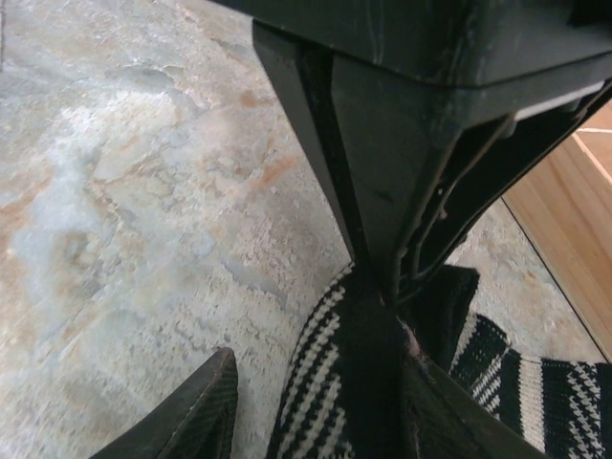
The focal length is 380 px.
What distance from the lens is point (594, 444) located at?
0.422 ft

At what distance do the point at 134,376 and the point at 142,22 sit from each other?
0.164 meters

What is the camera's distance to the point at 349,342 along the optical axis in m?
0.093

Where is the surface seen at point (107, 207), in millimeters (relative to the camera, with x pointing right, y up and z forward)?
(-68, 7, 124)

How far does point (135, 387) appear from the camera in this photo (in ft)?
0.332

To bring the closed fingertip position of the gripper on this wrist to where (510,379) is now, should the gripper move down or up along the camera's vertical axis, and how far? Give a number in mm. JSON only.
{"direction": "down", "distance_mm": 22}

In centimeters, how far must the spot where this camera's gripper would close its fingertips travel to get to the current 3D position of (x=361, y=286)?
2.4

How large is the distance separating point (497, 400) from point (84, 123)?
0.183m

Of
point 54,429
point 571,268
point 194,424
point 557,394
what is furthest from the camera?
point 571,268

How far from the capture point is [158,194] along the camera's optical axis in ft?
0.442

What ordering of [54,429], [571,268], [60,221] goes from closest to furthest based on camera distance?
[54,429] < [60,221] < [571,268]

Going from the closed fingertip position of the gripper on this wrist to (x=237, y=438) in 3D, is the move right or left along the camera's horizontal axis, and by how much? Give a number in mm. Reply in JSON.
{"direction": "left", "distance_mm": 22}

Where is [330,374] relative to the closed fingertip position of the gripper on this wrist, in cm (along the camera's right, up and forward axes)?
(0.3, 0.0, -0.4)

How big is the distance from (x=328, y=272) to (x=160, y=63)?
12.2 cm

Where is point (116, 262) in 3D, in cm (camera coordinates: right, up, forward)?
(-6.0, -1.0, 11.6)

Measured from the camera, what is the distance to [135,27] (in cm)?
17.6

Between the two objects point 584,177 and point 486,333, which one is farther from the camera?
point 584,177

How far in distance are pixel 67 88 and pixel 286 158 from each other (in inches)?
3.55

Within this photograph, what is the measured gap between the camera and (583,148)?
0.186 m

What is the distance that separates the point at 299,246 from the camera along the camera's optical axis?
14.8 cm

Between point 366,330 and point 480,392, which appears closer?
point 366,330

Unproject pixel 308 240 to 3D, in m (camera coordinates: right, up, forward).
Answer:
(0.000, -0.004, 0.151)

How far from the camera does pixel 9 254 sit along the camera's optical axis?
10.5 cm

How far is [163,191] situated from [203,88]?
6.3cm

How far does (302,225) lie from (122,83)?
0.314ft

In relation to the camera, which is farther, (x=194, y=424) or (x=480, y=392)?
(x=480, y=392)

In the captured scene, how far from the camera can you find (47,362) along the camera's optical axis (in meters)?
0.096
